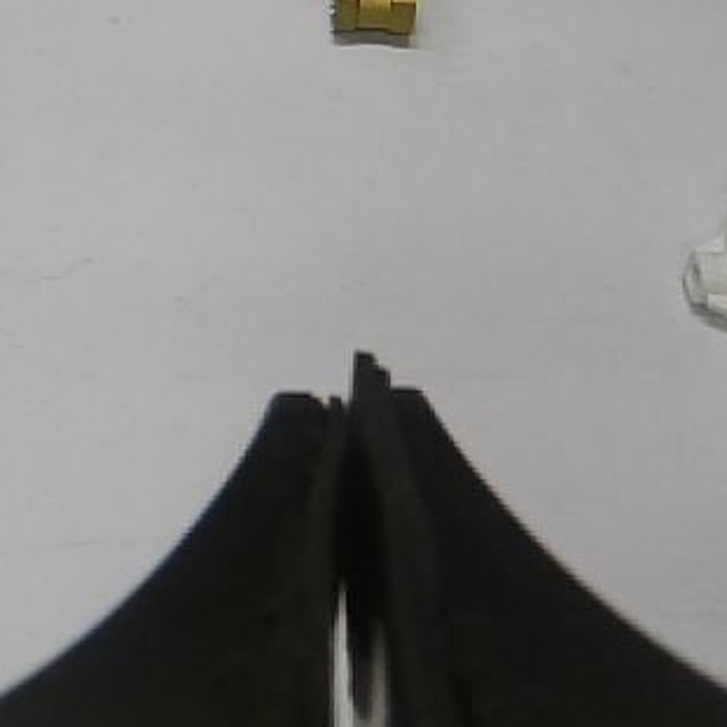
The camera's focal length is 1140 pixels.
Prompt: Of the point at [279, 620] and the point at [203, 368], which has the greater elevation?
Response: the point at [279, 620]

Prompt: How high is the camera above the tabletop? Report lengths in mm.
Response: 316mm

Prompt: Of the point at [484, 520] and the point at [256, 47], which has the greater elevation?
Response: the point at [484, 520]

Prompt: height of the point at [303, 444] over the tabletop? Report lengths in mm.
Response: 215mm

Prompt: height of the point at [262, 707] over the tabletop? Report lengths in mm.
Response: 247mm

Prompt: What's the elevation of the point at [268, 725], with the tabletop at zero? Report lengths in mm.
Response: 248mm

